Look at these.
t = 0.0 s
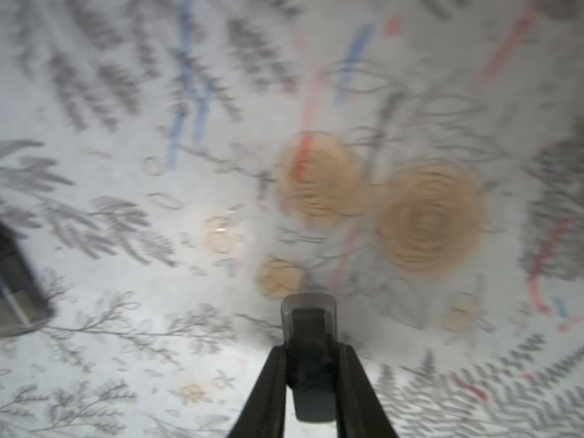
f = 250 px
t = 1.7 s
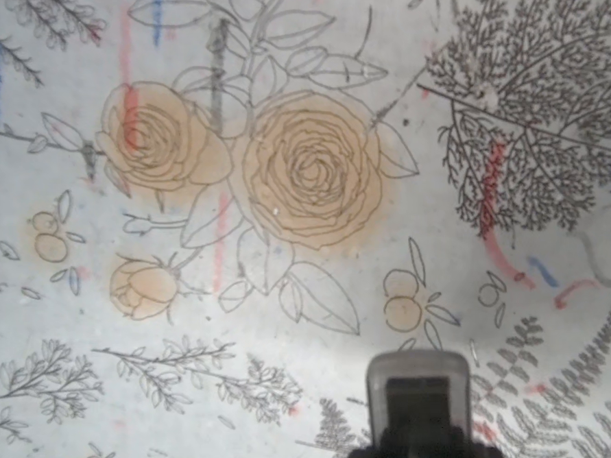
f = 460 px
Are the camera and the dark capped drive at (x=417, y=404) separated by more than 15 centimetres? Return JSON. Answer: {"estimate": false}
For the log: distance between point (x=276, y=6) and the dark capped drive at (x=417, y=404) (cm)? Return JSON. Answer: {"estimate_cm": 9.2}
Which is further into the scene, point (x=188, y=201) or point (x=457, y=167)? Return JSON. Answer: {"estimate": "point (x=188, y=201)"}
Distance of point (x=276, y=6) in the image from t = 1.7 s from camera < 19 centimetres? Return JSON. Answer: {"estimate": true}
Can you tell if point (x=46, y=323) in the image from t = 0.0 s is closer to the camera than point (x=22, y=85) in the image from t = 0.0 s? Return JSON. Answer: {"estimate": false}
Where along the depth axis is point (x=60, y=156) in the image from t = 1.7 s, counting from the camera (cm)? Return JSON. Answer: {"estimate_cm": 14.1}
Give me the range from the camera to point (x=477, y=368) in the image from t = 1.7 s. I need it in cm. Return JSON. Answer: {"estimate_cm": 12.7}
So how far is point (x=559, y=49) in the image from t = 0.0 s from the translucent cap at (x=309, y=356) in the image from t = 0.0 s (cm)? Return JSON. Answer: {"estimate_cm": 11.8}
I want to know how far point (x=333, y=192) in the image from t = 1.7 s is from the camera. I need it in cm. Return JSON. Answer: {"estimate_cm": 12.5}
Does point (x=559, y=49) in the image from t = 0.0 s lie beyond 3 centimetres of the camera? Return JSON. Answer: {"estimate": true}
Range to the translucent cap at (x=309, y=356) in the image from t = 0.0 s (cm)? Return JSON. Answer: {"estimate_cm": 8.6}
